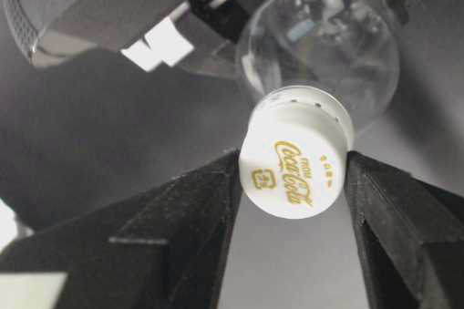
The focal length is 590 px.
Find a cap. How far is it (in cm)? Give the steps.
Pixel: (296, 160)
Opposite edges: (282, 217), (308, 85)
Size in pixels = sqrt((308 - 282)^2 + (217 - 85)^2) = 135 px
Actual size: about 3.9 cm
Depth = focal length * actual size / size in pixels = 590 * 3.9 / 135 = 17.0 cm
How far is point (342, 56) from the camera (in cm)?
20.8
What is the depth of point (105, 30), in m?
0.160
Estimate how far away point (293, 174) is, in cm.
15.9
